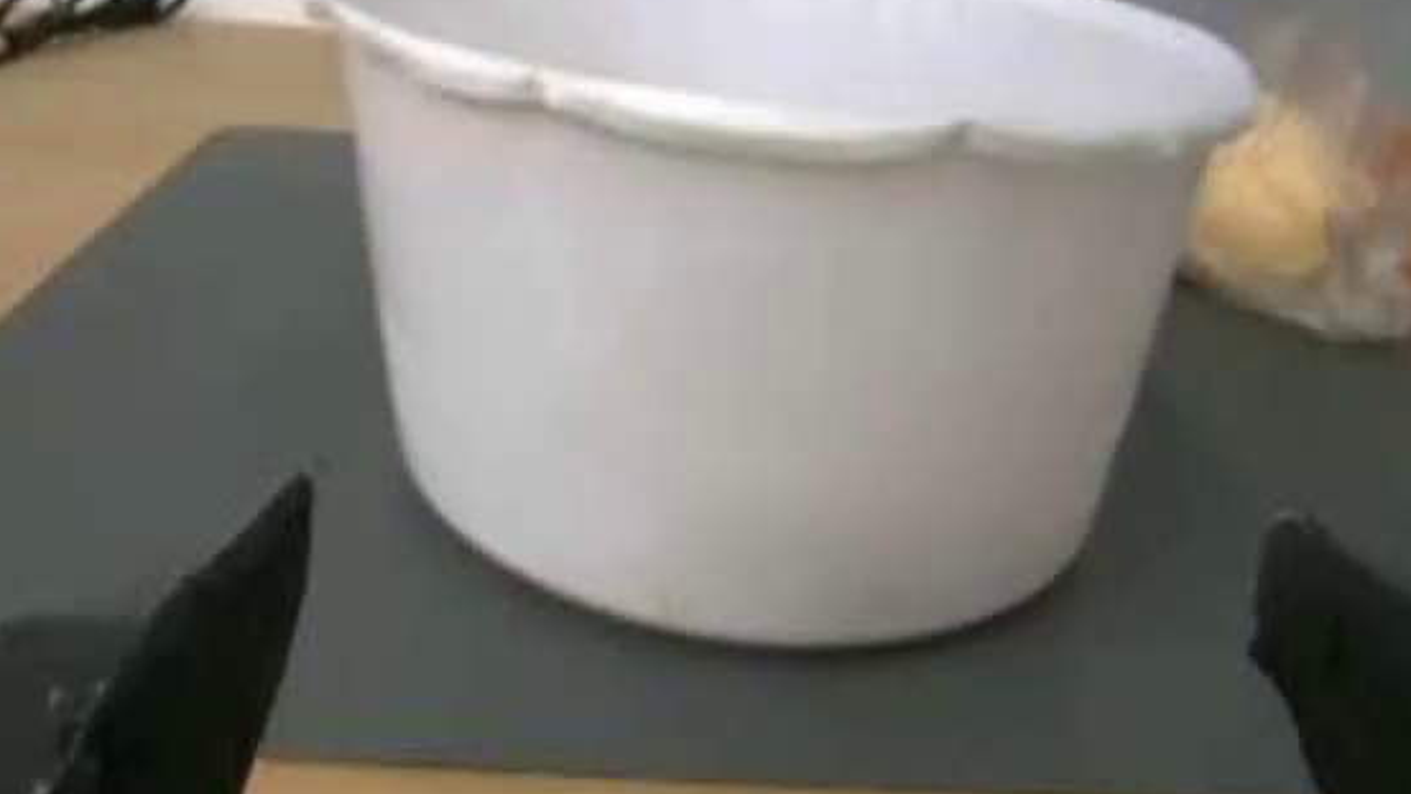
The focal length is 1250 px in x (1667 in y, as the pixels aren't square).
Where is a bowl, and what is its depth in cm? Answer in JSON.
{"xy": [776, 271], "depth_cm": 23.7}
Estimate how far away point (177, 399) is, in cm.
36.1
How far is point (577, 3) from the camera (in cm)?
40.2
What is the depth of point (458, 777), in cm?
24.8
